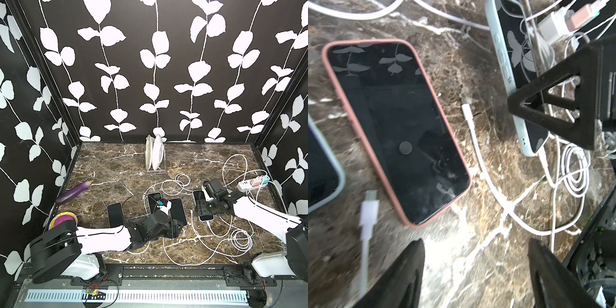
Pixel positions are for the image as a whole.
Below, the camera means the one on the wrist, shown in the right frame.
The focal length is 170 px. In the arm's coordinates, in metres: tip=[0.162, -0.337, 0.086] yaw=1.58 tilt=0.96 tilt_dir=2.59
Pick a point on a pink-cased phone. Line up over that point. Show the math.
Pink-cased phone: at (394, 128)
Spot straight below the gripper: (425, 231)
Gap right in the picture ≈ -0.037 m
Gap up in the picture ≈ 0.079 m
Picture right, in the arm's axes = (cos(yaw), sin(yaw)) = (cos(1.58), sin(1.58)) = (-0.009, 1.000)
Picture up, in the arm's axes = (-sin(yaw), cos(yaw)) = (-1.000, -0.009)
Move = gap right × picture right + gap up × picture up = -0.037 × (-0.009, 1.000) + 0.079 × (-1.000, -0.009) = (-0.079, -0.038) m
Goal = tip + move = (0.162, -0.337) + (-0.079, -0.038) = (0.083, -0.375) m
Length of the move = √((-0.079)² + (-0.038)²) = 0.088 m
Lined up before the move (within 0.02 m)? 0.088 ≥ 0.02, so no
